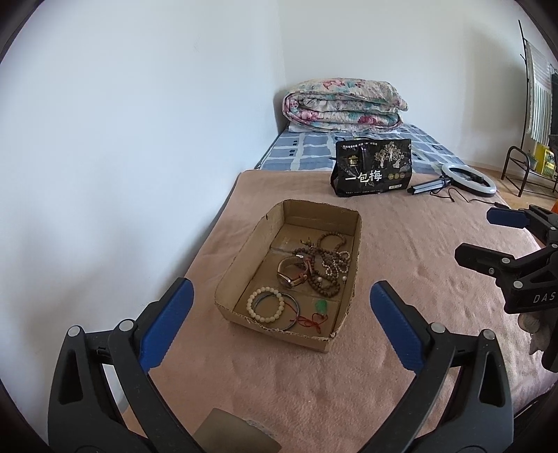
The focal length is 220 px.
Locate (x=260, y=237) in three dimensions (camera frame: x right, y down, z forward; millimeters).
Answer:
(-34, 33, 387)

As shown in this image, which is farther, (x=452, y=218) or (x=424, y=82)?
(x=424, y=82)

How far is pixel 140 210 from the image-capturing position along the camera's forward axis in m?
0.298

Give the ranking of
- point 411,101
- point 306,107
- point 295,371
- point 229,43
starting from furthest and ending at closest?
1. point 411,101
2. point 306,107
3. point 229,43
4. point 295,371

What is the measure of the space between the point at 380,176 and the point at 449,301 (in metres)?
0.371

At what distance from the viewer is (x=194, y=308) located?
1.050 ft

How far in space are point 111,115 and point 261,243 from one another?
1.103 ft

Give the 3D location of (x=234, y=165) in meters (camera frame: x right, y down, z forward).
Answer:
(-0.142, -0.170, 0.654)

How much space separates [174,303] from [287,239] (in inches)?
13.55

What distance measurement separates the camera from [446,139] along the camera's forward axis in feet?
4.524

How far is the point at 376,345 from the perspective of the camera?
0.240 metres

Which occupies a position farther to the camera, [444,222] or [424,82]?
[424,82]

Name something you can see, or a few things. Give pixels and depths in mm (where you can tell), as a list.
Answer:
- pink blanket (314, 383): 213 mm
- thin dark bangle (294, 315)
- red cord (313, 322)

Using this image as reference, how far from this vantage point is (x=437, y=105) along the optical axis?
4.055 ft

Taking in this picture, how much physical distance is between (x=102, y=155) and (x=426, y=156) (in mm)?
1116

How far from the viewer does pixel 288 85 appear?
1425mm

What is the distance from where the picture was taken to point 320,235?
428mm

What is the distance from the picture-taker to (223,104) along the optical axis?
54.4cm
